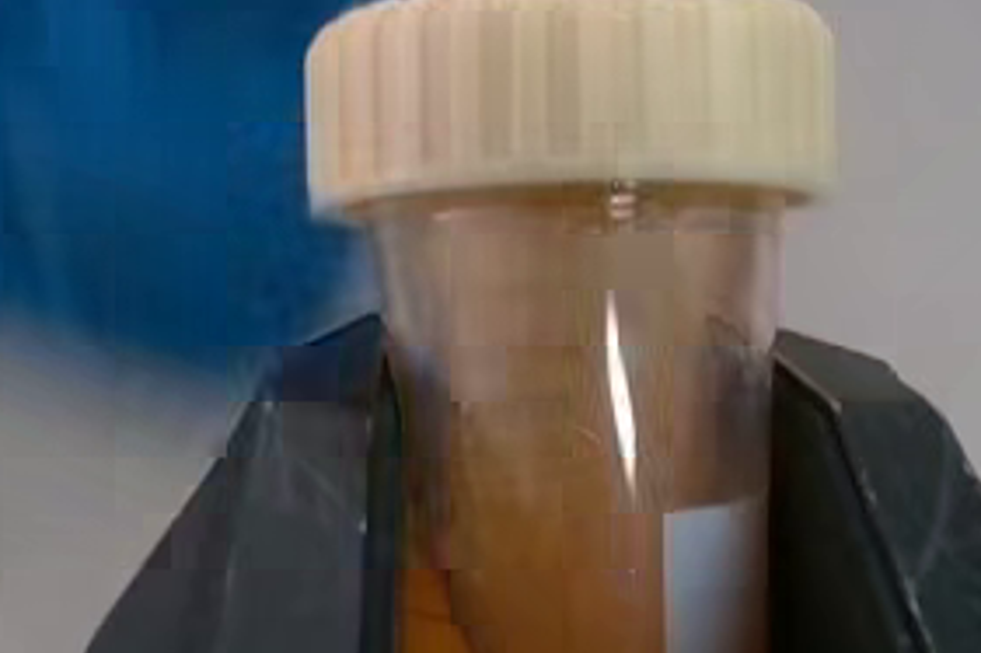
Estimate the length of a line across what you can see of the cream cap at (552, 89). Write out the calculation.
Actual size ≈ 3.2 cm
Edges: (310, 97), (833, 81)
Size in the image = √((833 − 310)² + (97 − 81)²) = 523 px
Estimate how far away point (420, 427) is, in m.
0.084
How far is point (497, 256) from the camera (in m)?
0.080
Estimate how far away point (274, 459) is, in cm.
7.6
